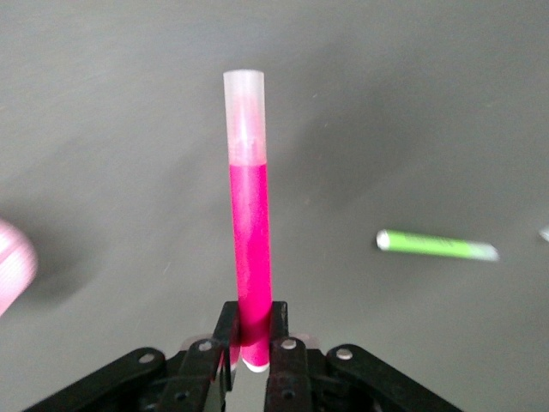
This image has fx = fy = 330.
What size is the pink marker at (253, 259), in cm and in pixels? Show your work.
True size: about 12.7 cm
Endpoints: (243, 71), (259, 371)
Apparent size = sqrt((259 - 243)^2 + (371 - 71)^2) = 300 px
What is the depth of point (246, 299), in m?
0.142
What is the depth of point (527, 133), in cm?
30.0
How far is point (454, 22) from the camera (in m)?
0.251
